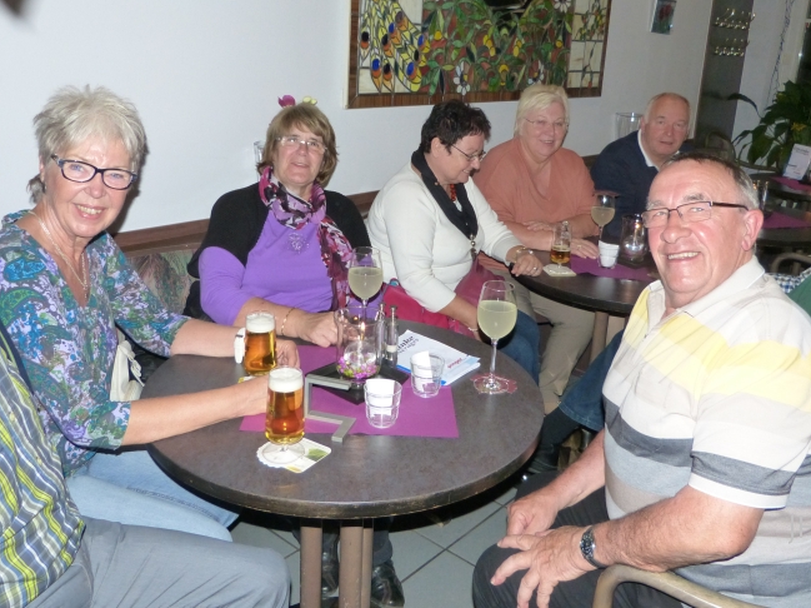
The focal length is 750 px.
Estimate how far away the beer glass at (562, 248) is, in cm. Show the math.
Edges: (560, 221), (563, 276)
True span: about 17.6 cm
Span in the image = sqrt((563 - 560)^2 + (276 - 221)^2) = 55 px
Distance = focal length * true span / span in the image = 750 * 17.6 / 55 = 240.0 cm
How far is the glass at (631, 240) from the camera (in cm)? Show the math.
Edges: (636, 213), (631, 266)
True span: about 18.2 cm
Span in the image = sqrt((636 - 631)^2 + (266 - 213)^2) = 53 px
Distance = focal length * true span / span in the image = 750 * 18.2 / 53 = 257.5 cm
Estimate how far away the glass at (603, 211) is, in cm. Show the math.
Edges: (605, 190), (601, 233)
True span: about 14.6 cm
Span in the image = sqrt((605 - 601)^2 + (233 - 190)^2) = 43 px
Distance = focal length * true span / span in the image = 750 * 14.6 / 43 = 254.7 cm
